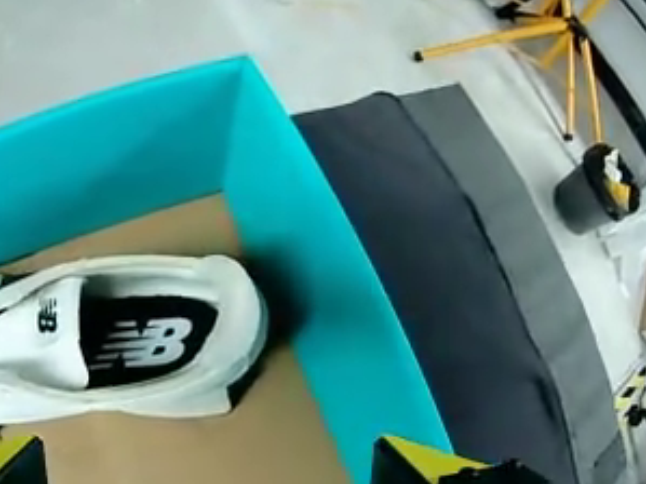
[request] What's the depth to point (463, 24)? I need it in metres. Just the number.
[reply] 1.861
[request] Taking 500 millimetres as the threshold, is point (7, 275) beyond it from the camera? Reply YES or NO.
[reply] NO
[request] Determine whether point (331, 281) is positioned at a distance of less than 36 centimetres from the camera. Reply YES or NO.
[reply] YES
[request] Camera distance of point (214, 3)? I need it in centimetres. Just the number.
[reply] 146.7
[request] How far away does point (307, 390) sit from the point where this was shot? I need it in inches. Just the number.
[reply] 11.8
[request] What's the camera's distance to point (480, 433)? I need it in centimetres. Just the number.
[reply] 33.7
